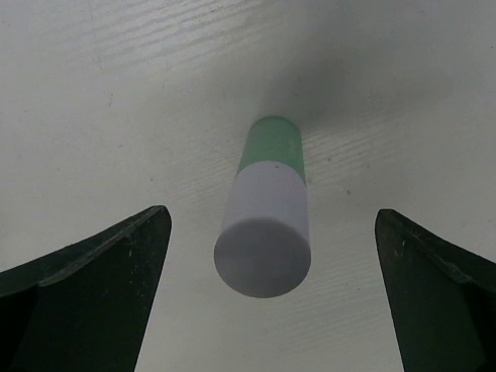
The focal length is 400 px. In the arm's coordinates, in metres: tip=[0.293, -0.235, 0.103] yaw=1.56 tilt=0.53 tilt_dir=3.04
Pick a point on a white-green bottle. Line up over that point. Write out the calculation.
White-green bottle: pixel (263, 252)
Spot straight below the gripper: (272, 214)
Gap right in the image ≈ -0.003 m
Gap up in the image ≈ 0.003 m
Image right, in the arm's axes = (cos(yaw), sin(yaw)) = (cos(1.56), sin(1.56)) = (0.011, 1.000)
Image up, in the arm's axes = (-sin(yaw), cos(yaw)) = (-1.000, 0.011)
Move = gap right * image right + gap up * image up = -0.003 * (0.011, 1.000) + 0.003 * (-1.000, 0.011) = (-0.003, -0.003) m
Target = tip + move = (0.293, -0.235) + (-0.003, -0.003) = (0.290, -0.238) m
Length of the move = sqrt((-0.003)^2 + (-0.003)^2) = 0.004 m
Lined up before the move (within 0.02 m)? 0.004 < 0.02, so yes
